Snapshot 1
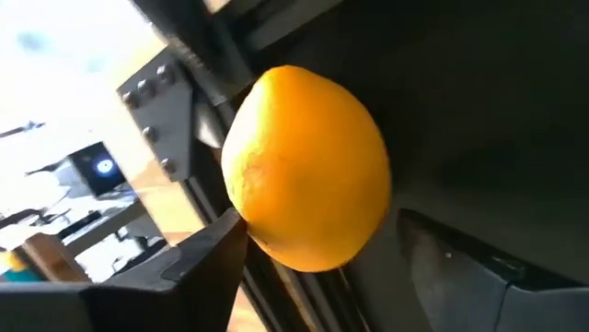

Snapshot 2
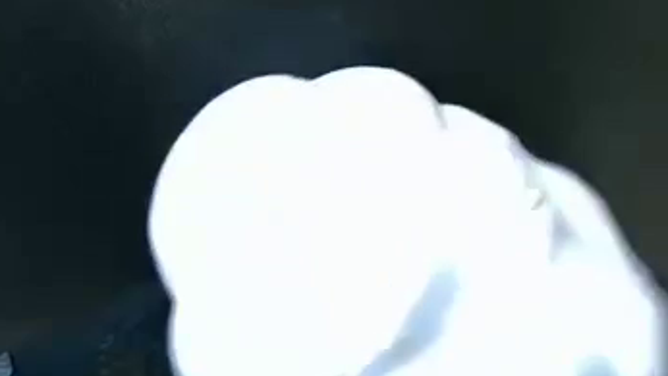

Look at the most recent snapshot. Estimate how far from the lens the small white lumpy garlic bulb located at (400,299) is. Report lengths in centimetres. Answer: approx. 8.3 centimeters
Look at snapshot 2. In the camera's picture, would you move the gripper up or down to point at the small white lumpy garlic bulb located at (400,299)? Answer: up
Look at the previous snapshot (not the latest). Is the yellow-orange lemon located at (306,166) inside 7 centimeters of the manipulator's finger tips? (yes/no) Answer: yes
